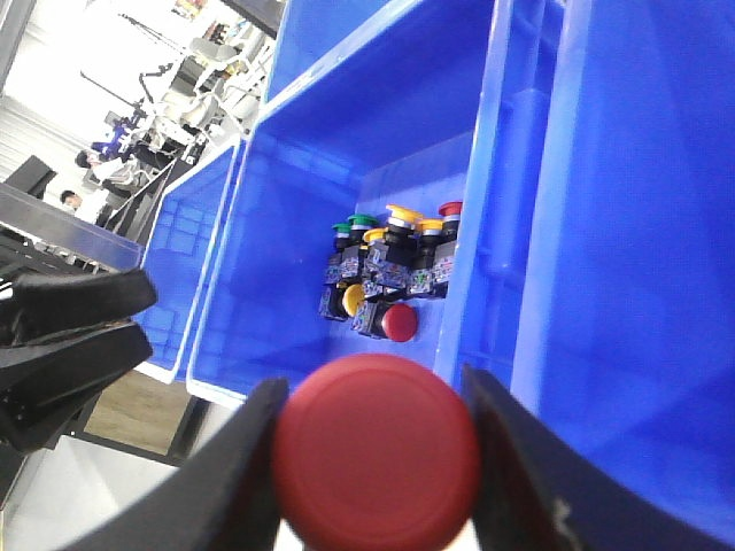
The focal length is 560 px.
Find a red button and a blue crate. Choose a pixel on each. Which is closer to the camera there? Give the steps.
Red button: pixel (376, 452), depth ≈ 9.9 cm
Blue crate: pixel (626, 349), depth ≈ 25.4 cm
Depths: 9.9 < 25.4
Closer to the camera: red button
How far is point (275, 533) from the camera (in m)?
0.098
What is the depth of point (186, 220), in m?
1.058
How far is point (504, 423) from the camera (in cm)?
9.0
